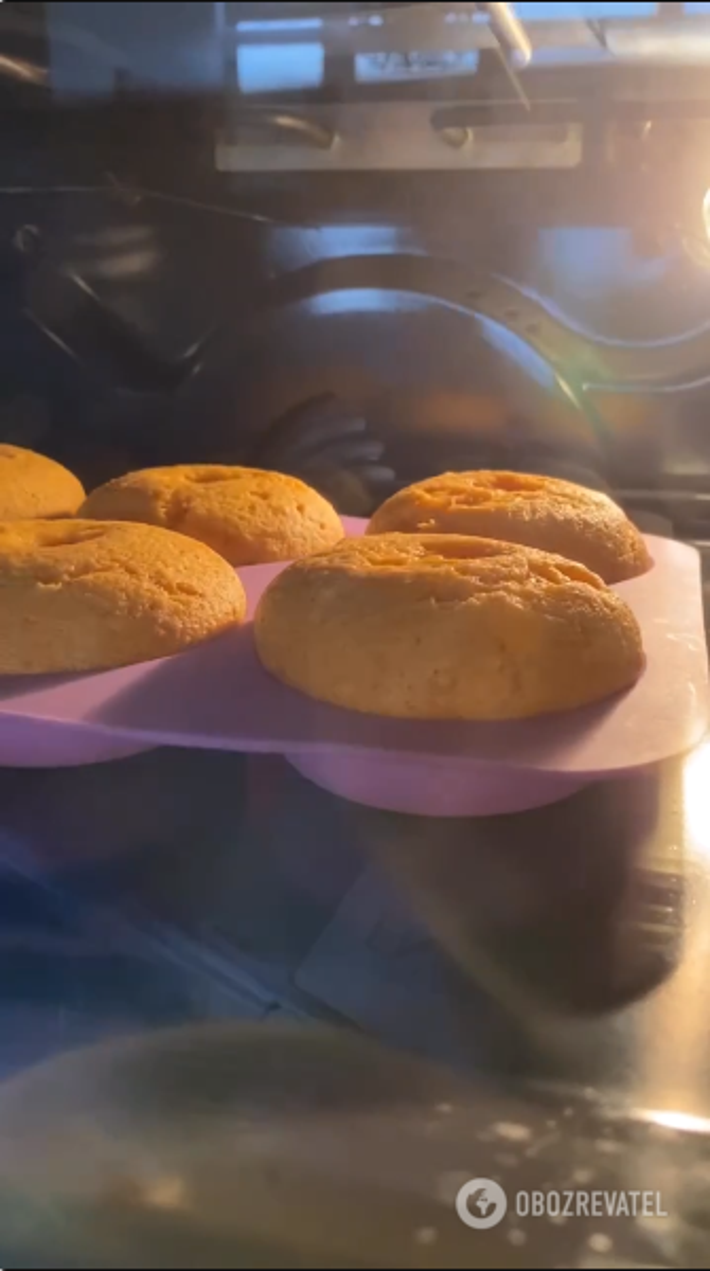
1. Tell me: the spot at 414,96 or the baked pumpkin donut at 446,628, which is nearer the camera?
The baked pumpkin donut at 446,628
2. Now determine: the spot at 391,636 or the spot at 45,1024, which is farther from the camera?
The spot at 391,636
3. The baked pumpkin donut at 446,628 to the spot at 414,96, how far in centimetres?
18.1 cm
4. How far does the camera sit from the spot at 488,757 in centimetres?
35.2 cm
5. How far would I have to move to get from the spot at 391,636 to the spot at 45,1024 in a straight line in centimetres?
10.7 cm
